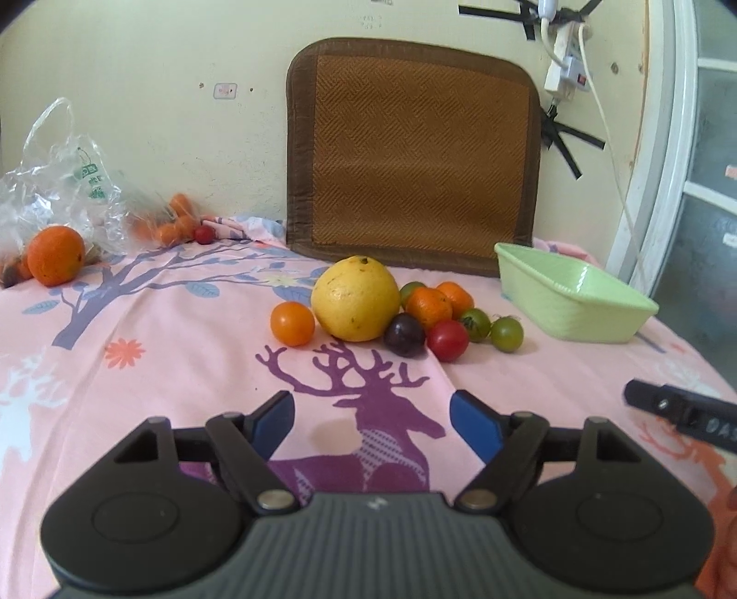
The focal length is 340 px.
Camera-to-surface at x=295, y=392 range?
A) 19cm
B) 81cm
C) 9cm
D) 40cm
A) 19cm
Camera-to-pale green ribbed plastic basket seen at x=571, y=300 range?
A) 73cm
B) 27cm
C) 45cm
B) 27cm
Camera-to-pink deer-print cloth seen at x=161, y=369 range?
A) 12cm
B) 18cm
B) 18cm
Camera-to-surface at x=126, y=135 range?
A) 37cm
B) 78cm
A) 37cm
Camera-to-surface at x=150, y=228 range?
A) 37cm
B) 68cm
A) 37cm
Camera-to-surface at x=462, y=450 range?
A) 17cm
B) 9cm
A) 17cm
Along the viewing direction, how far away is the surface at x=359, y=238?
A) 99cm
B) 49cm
B) 49cm
